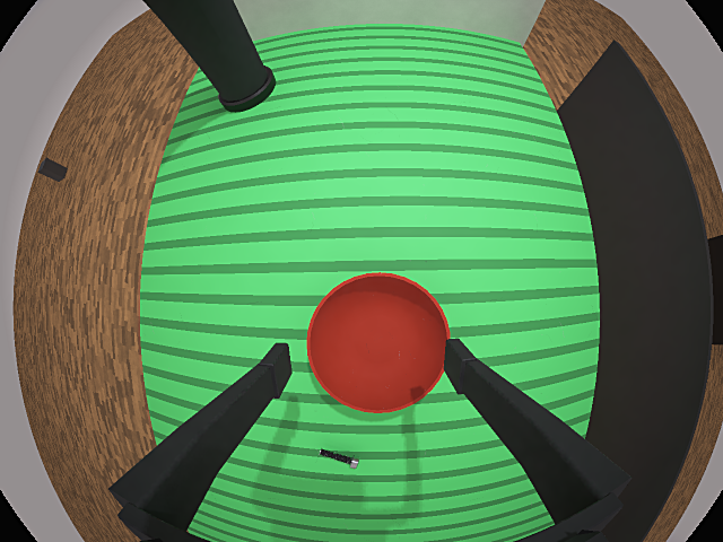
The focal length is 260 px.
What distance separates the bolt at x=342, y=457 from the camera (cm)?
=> 23.1 cm
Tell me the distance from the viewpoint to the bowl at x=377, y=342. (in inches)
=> 9.9 in
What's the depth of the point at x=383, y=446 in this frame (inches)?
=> 9.4 in
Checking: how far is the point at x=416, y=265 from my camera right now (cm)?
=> 26.3 cm
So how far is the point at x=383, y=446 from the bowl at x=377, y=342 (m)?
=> 0.120 m
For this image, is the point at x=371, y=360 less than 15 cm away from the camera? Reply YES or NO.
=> NO
